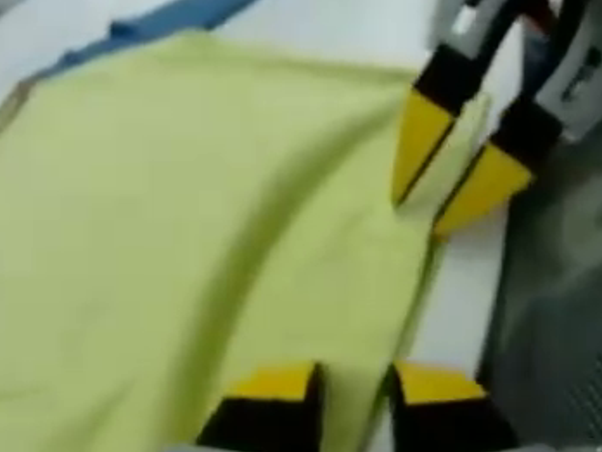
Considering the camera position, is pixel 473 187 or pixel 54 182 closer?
pixel 473 187

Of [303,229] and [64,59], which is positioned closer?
[303,229]

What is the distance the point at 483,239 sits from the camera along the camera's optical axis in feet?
0.49

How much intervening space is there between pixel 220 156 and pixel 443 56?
12.4 cm

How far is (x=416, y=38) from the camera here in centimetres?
25.7

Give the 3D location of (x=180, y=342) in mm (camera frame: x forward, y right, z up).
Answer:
(135, -48, -45)

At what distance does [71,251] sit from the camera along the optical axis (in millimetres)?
165

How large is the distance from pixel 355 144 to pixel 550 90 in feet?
0.35

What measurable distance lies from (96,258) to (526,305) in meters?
0.20

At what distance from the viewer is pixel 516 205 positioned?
0.535 feet

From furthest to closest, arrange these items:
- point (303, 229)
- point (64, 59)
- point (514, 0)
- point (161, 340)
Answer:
1. point (64, 59)
2. point (303, 229)
3. point (161, 340)
4. point (514, 0)

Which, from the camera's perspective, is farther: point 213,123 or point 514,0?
point 213,123

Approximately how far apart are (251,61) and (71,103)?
0.16m

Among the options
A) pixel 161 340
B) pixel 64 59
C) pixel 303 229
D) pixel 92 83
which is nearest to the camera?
pixel 161 340

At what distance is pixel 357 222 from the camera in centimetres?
16.1

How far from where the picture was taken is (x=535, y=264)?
0.14 metres

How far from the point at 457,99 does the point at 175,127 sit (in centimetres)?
16.4

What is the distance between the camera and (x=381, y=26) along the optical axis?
0.27m

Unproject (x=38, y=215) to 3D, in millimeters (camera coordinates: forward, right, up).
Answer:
(181, -160, 4)

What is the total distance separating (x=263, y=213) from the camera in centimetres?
16.8

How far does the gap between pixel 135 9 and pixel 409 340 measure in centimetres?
47.3

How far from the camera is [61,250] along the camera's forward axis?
16.6 centimetres

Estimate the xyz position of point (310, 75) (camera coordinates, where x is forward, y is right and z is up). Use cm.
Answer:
(22.9, 0.4, 9.9)
